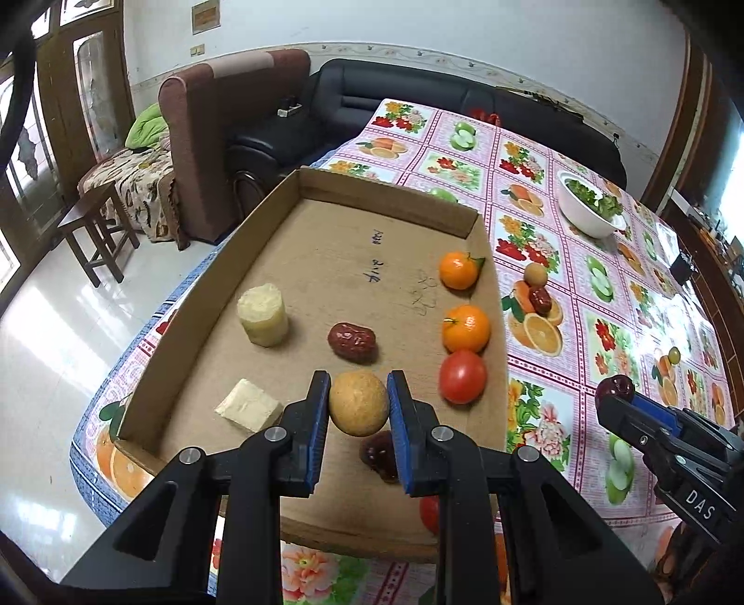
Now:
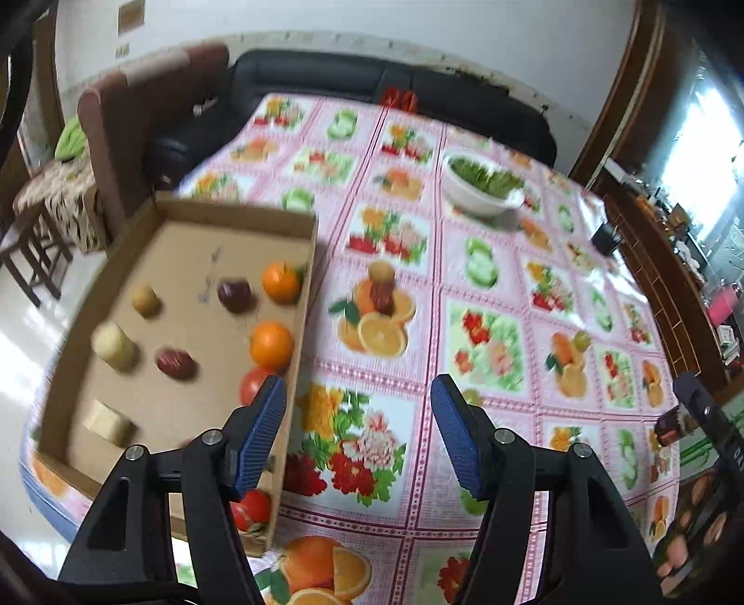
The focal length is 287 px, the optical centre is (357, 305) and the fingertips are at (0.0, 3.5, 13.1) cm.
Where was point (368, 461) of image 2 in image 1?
[544, 451]
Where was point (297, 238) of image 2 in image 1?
[454, 234]
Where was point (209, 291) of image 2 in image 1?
[372, 271]
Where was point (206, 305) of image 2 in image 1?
[370, 286]
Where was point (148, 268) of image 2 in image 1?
[290, 241]
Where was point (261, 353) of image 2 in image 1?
[465, 336]
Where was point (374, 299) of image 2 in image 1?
[533, 299]
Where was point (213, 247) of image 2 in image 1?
[370, 229]
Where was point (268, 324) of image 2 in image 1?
[463, 308]
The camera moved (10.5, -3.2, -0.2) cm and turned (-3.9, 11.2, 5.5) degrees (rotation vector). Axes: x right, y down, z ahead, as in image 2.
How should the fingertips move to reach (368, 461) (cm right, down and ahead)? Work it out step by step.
Same point in image 1: (544, 451)
Lens distortion: too large to triangulate
Depth ≈ 19.2 cm
Right of the camera ≈ 0.8 cm
Down from the camera ≈ 11.7 cm
From the fingertips = (right, down, depth) − fingertips = (0.8, 11.7, 19.2) − (0.0, 3.5, 13.1) = (0.8, 8.2, 6.1) cm
Between the fingers? no
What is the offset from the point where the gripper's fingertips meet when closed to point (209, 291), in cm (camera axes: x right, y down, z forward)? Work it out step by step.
Same point in image 1: (372, 271)
Lens distortion: too large to triangulate
Depth ≈ 24.4 cm
Right of the camera ≈ -14.0 cm
Down from the camera ≈ -1.3 cm
From the fingertips = (right, down, depth) − fingertips = (-14.0, -1.3, 24.4) − (0.0, 3.5, 13.1) = (-14.0, -4.8, 11.3) cm
Between the fingers? no
